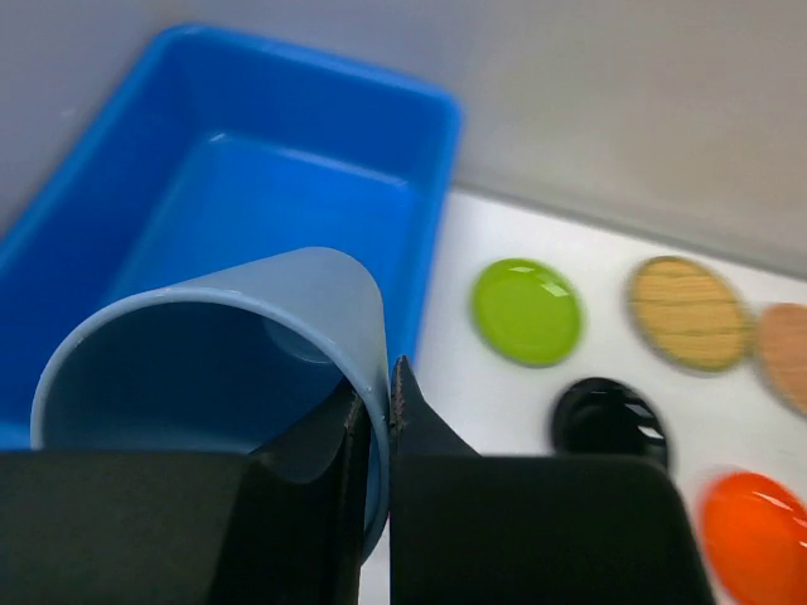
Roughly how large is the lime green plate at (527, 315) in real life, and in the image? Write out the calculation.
Physical span ≈ 14.7 cm
Edges: (485, 269), (569, 353)
Span in pixels = √((569 - 485)² + (353 - 269)²) = 119 px
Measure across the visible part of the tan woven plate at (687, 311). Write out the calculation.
Physical span ≈ 17.0 cm
Edges: (641, 266), (736, 361)
Span in pixels = √((736 - 641)² + (361 - 266)²) = 134 px
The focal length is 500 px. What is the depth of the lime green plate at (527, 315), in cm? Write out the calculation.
Depth = focal length × physical span / span in pixels = 500 × 14.7 / 119 = 61.8 cm
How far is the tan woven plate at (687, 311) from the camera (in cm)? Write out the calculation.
Depth = focal length × physical span / span in pixels = 500 × 17.0 / 134 = 63.4 cm
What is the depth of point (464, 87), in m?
0.612
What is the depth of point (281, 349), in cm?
20.4
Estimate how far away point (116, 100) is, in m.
0.509
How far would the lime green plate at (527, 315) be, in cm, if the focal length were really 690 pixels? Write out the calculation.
Depth = focal length × physical span / span in pixels = 690 × 14.7 / 119 = 85.2 cm
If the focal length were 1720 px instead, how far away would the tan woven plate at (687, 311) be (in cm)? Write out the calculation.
Depth = focal length × physical span / span in pixels = 1720 × 17.0 / 134 = 218.2 cm
